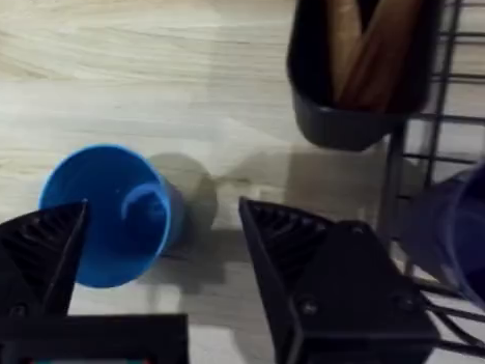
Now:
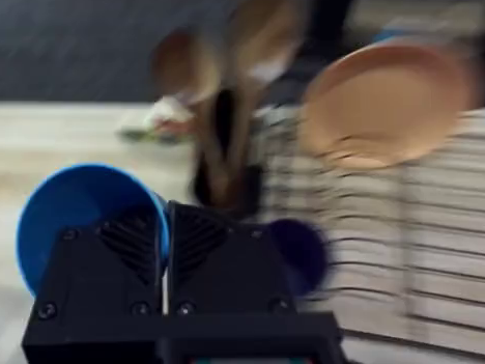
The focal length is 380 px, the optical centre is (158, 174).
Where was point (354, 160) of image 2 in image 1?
out of view
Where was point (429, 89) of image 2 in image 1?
out of view
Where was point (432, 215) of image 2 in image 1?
out of view
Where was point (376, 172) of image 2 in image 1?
out of view
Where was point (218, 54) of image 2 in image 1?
out of view
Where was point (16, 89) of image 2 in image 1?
out of view
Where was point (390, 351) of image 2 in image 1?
out of view
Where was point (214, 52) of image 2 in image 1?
out of view
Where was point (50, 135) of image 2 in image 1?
out of view
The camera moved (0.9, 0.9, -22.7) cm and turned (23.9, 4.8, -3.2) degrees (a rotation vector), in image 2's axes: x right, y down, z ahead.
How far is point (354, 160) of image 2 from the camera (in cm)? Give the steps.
Same point in image 1: out of view, so can't triangulate
Depth ≈ 51.0 cm
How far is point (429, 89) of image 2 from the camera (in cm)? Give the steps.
Same point in image 1: out of view, so can't triangulate
Depth ≈ 43.8 cm
